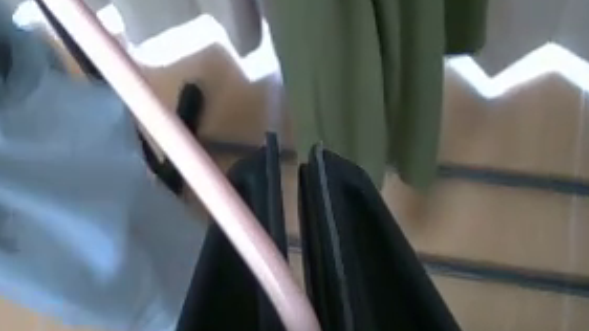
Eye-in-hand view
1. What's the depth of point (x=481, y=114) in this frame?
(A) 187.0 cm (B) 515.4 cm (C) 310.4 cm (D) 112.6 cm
(D) 112.6 cm
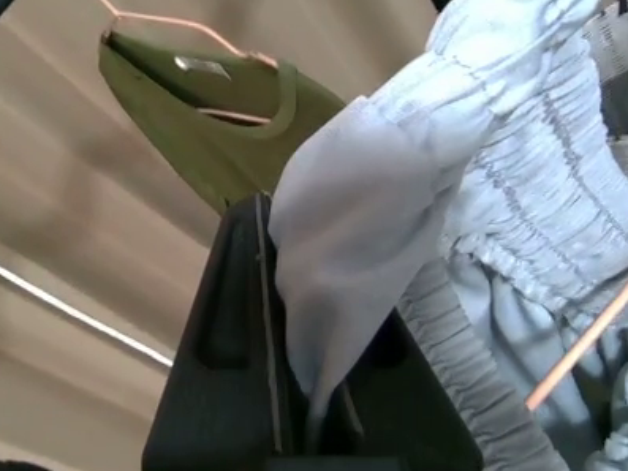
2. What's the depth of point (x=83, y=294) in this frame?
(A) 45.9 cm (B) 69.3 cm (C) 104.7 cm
(B) 69.3 cm
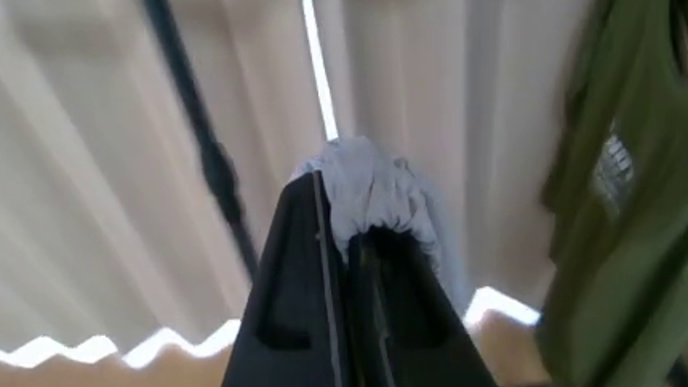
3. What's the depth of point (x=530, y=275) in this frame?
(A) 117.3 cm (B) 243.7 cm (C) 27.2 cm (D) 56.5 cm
(A) 117.3 cm
